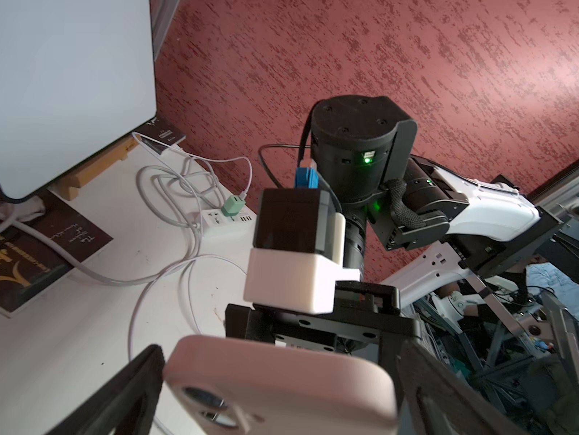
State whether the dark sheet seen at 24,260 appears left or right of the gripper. left
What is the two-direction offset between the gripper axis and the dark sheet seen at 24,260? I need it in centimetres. left 31.8 and down 9.3
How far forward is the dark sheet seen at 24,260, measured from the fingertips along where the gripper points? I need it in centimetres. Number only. 18.3
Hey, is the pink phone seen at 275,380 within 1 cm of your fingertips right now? No.
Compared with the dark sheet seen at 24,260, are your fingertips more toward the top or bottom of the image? Bottom.
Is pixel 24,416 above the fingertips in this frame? No.
